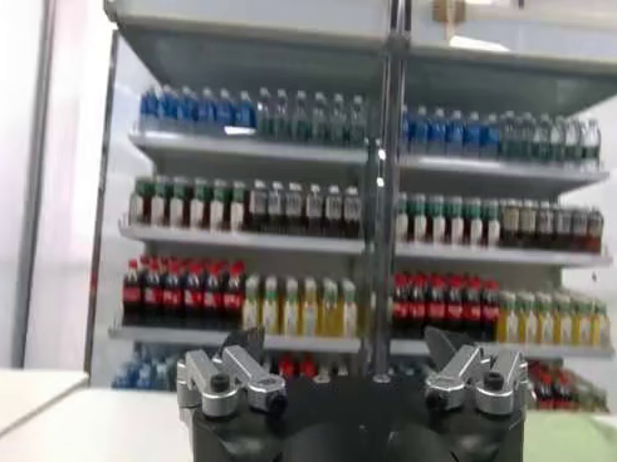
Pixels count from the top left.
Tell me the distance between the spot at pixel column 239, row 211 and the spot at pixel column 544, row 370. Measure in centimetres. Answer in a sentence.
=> The vector from the spot at pixel column 239, row 211 to the spot at pixel column 544, row 370 has a length of 135.3 centimetres.
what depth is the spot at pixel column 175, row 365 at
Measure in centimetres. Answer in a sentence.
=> Measured from the camera, the spot at pixel column 175, row 365 is 149.8 centimetres away.
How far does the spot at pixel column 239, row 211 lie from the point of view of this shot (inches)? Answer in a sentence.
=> The range from the camera to the spot at pixel column 239, row 211 is 60.5 inches.
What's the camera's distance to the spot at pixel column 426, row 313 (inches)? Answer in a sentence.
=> The z-distance from the camera to the spot at pixel column 426, row 313 is 60.4 inches.
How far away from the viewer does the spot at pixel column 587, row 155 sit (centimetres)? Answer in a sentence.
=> The spot at pixel column 587, row 155 appears at a camera distance of 166.5 centimetres.
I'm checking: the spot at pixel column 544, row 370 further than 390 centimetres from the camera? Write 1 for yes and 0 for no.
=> 0
